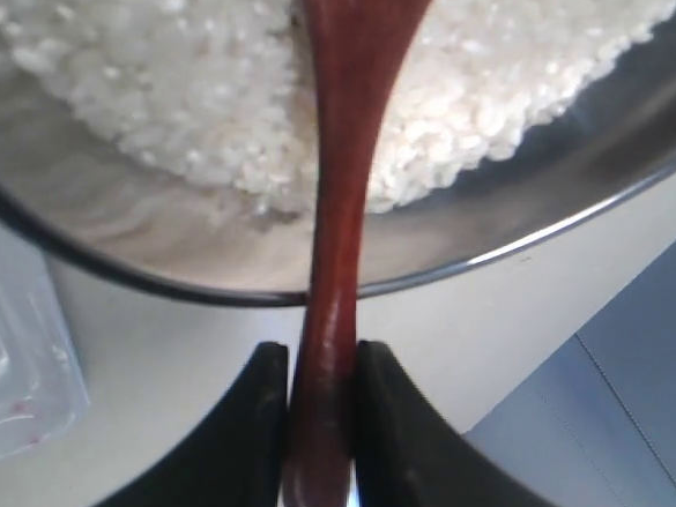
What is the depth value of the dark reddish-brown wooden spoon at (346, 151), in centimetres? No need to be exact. about 10 centimetres
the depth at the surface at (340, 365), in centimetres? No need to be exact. about 10 centimetres
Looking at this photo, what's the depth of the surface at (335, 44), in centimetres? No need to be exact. about 9 centimetres
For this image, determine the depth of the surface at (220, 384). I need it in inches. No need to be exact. about 11 inches
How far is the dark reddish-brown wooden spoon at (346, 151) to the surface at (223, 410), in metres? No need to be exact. about 0.05 metres
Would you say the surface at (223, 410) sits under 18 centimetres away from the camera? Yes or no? yes
